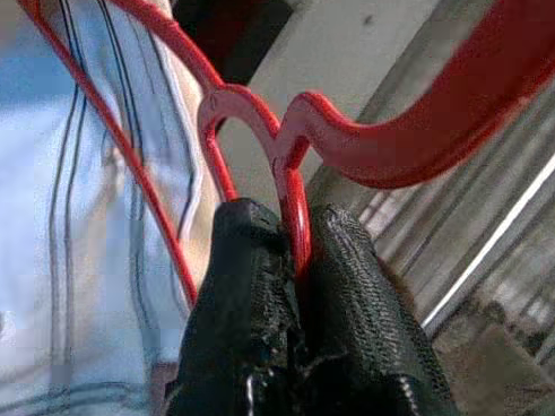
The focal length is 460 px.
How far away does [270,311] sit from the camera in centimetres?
6.2

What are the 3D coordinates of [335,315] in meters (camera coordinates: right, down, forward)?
(0.008, 0.015, 0.065)

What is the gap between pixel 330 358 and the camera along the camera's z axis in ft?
0.203

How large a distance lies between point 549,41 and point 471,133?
0.017 meters

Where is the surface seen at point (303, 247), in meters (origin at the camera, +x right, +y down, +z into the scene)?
(0.004, 0.006, 0.077)

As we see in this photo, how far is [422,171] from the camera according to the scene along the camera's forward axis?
0.065 m

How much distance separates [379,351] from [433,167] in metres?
0.026

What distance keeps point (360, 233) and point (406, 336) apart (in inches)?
0.91

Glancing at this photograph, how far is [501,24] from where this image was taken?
6.8 cm

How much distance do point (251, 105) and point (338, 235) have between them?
3.3cm

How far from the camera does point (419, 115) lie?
0.220 ft

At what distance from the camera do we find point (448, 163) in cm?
6.6

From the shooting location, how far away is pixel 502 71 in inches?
2.61

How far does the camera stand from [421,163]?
0.213 feet

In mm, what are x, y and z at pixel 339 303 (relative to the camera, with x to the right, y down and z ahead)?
(9, 13, 66)

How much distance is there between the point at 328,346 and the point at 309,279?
13mm

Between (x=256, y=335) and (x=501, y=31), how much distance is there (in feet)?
0.181

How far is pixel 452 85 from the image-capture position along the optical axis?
6.7 cm
